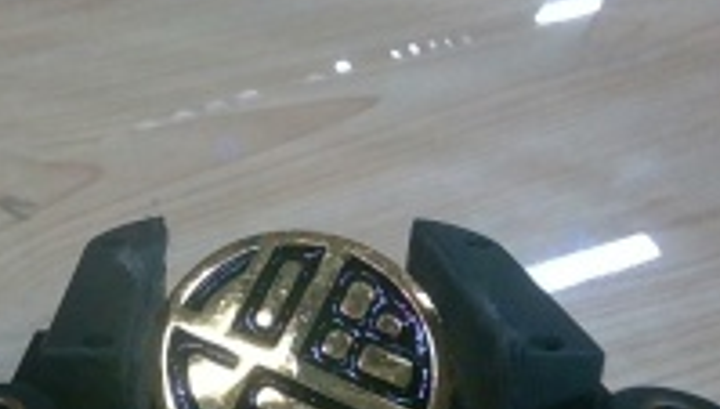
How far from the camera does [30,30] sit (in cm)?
20.5

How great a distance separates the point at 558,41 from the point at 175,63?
4.12 inches

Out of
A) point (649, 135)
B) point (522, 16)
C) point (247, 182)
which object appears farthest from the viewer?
point (522, 16)

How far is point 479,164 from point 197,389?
0.124 metres

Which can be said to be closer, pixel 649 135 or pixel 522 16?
pixel 649 135

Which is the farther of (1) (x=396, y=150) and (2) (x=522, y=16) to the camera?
(2) (x=522, y=16)

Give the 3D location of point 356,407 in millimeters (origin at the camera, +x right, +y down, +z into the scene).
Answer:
(-1, 24, 91)

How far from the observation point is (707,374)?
6.87 inches

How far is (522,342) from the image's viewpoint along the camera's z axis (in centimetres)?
8.1

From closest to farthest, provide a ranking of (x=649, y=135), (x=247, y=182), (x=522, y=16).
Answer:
(x=247, y=182) → (x=649, y=135) → (x=522, y=16)

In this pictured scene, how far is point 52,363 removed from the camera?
2.85 inches

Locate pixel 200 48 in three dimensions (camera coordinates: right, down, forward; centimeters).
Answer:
(-4.3, -4.2, 21.0)

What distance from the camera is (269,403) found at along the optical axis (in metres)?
0.091

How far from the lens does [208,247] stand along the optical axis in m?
0.173

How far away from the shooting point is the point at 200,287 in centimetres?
9.8

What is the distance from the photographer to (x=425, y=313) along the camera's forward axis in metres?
0.098

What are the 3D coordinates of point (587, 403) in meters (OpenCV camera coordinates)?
(0.022, 0.019, 0.080)

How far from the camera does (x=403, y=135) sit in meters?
0.202

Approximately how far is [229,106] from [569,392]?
13.8 cm

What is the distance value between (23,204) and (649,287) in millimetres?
142

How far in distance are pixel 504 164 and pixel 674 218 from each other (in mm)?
40

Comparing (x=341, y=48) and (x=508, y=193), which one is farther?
(x=341, y=48)

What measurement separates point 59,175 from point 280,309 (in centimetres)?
10.3
